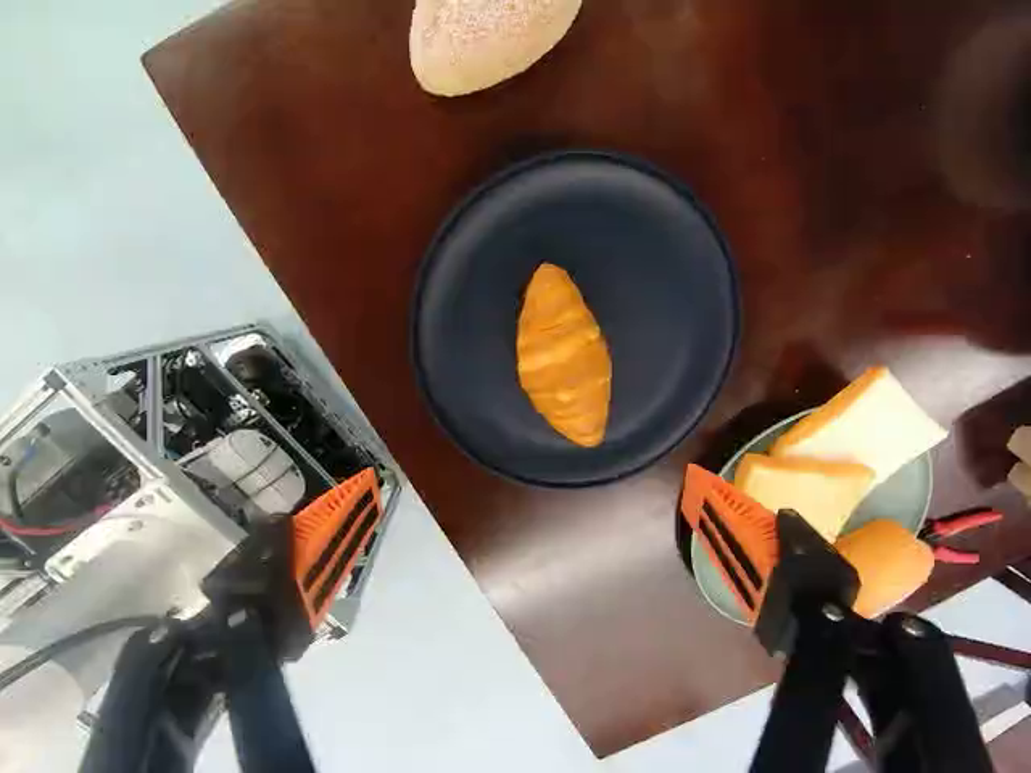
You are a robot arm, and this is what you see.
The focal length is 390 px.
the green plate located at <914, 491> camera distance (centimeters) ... 37.9
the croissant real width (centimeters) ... 6.6
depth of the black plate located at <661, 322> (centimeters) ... 30.9
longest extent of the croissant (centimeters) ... 12.0
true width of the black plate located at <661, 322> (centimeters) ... 25.2
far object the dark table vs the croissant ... dark table
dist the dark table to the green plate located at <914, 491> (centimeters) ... 39.1
